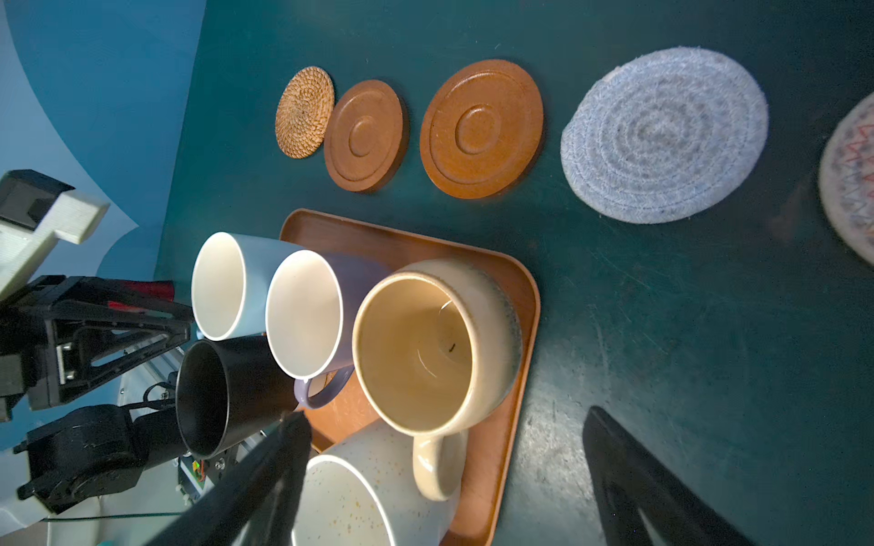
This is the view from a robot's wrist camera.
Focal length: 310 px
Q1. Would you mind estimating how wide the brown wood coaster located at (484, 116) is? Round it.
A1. 11 centimetres

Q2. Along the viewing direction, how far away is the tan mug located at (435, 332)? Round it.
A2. 25 centimetres

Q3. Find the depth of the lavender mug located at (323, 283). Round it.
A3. 27 centimetres

